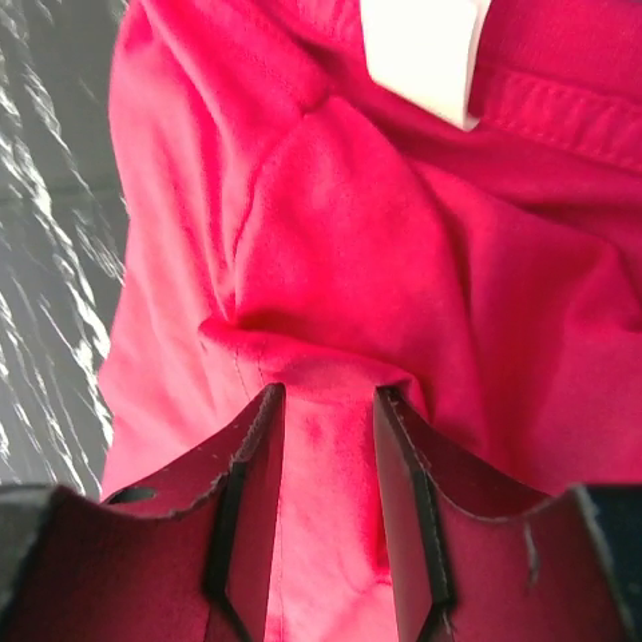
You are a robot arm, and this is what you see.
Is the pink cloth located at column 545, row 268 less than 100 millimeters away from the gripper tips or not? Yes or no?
Yes
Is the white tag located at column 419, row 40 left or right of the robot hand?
Right
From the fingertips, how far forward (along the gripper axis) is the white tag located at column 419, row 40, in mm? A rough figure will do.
28 millimeters
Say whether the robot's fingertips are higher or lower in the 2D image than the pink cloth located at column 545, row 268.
Lower
